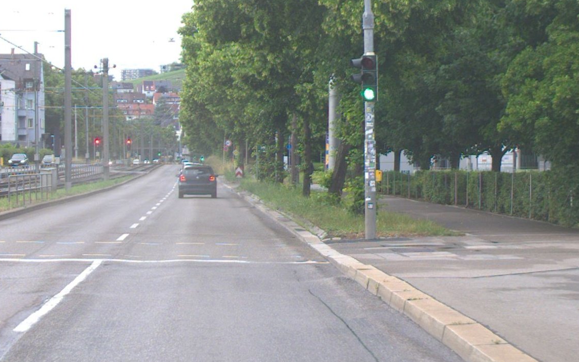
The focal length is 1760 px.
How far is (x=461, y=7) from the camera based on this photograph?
36218mm

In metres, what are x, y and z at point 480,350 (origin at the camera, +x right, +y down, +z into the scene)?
(1.35, 1.19, 12.49)

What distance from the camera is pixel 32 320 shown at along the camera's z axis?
51.7 ft

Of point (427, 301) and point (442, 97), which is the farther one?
point (442, 97)

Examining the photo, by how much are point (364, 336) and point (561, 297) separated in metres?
2.98

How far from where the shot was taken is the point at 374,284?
20385 mm

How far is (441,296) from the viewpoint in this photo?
55.3 feet

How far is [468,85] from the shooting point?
5107 centimetres

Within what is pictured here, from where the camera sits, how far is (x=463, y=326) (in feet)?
45.1

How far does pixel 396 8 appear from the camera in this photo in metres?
34.3

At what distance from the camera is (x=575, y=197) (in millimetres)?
40649

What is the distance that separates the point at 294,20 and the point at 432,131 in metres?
18.8

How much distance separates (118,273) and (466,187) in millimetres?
39506

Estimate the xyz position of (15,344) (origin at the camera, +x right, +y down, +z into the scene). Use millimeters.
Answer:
(-2100, 1249, 13418)

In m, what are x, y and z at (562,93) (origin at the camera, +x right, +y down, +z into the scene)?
(5.14, -1.64, 33.30)

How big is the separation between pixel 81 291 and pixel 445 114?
3982 cm

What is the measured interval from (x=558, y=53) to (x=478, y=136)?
23120 mm

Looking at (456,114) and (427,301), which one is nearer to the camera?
(427,301)

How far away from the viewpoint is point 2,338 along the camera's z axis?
13869 millimetres

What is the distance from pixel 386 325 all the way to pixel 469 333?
79.7 inches
